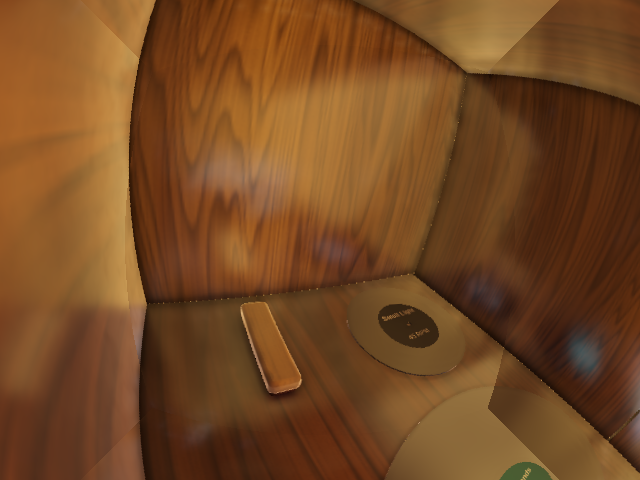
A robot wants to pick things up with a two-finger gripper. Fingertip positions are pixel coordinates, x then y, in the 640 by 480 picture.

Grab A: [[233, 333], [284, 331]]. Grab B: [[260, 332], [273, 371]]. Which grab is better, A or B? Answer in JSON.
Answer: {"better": "A", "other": "too_narrow"}

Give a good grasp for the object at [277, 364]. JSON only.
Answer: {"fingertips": [[240, 354], [290, 346]]}

